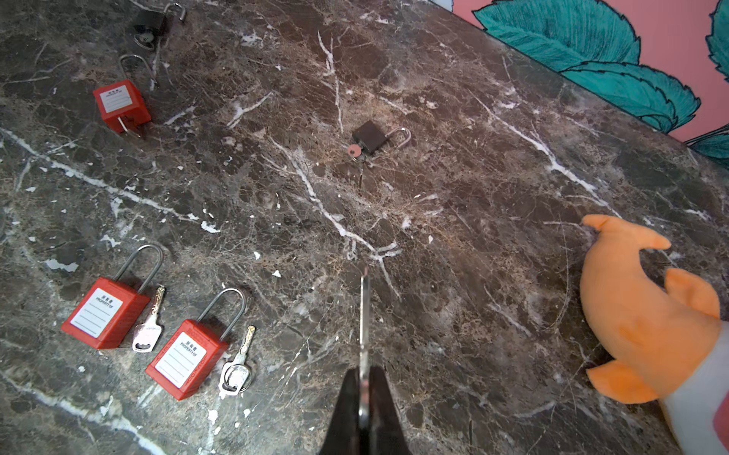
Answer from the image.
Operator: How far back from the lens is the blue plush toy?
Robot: not visible
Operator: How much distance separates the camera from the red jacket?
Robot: not in this picture
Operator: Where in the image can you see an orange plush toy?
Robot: 646,315
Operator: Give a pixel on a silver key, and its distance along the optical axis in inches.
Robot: 365,311, 8.6 inches
